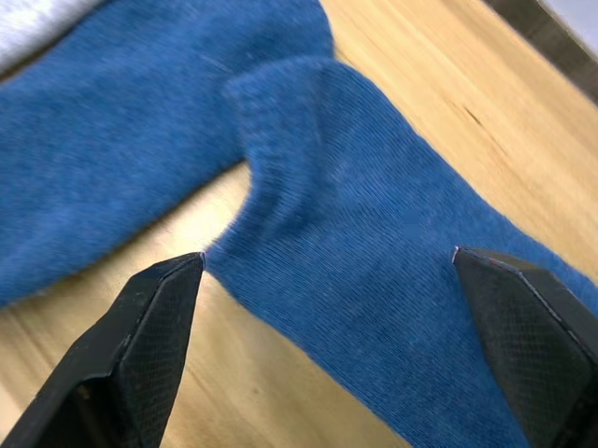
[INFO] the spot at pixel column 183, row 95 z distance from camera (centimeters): 13.4
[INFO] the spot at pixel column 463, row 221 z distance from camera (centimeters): 13.2
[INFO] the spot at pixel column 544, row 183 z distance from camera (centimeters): 14.2
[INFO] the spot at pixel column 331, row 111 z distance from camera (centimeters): 13.7
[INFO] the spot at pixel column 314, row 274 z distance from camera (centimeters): 11.7
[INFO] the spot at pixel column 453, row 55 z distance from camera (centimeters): 15.6
